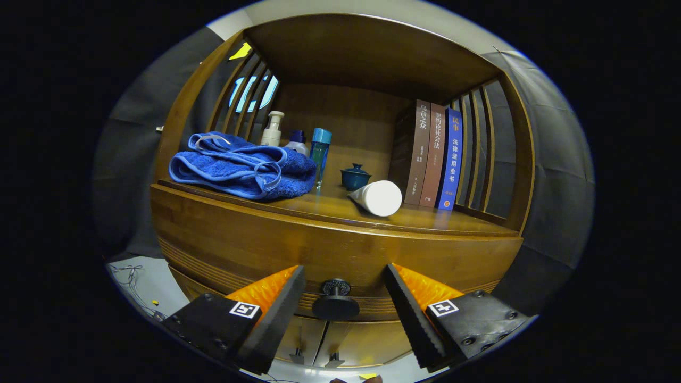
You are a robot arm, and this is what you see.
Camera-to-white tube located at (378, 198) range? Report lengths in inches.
6.3 in

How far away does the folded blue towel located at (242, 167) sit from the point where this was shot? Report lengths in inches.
6.0 in

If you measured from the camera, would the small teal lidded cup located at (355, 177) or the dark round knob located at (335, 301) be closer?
The dark round knob

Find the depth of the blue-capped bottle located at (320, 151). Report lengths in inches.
13.6 in

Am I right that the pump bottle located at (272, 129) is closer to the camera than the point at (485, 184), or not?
No

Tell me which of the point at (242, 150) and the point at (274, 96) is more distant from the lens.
The point at (274, 96)

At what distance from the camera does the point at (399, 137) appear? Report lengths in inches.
16.2 in

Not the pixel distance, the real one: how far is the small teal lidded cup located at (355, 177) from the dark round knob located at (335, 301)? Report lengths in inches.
11.9 in

